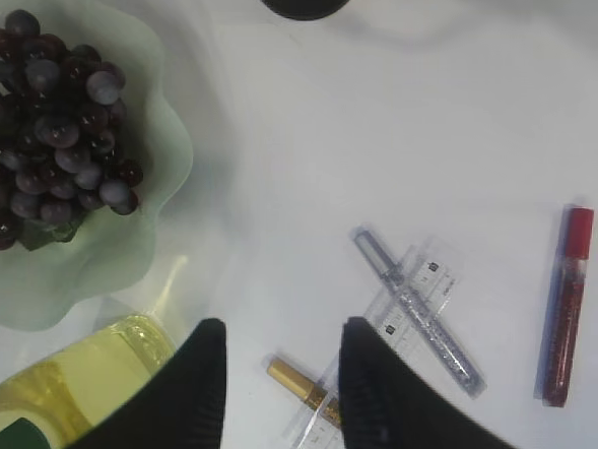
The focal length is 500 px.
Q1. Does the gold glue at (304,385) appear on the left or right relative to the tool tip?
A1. right

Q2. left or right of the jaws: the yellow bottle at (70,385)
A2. left

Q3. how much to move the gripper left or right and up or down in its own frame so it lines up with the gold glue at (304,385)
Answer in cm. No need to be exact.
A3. 2 cm to the right; 15 cm down

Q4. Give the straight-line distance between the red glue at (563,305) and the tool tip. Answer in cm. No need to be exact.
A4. 27 cm

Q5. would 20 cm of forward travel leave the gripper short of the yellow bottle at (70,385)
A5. no

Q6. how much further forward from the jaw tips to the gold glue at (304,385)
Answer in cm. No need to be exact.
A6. 17 cm

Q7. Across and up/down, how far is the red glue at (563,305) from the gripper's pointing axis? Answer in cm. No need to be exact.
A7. 18 cm to the right; 9 cm down

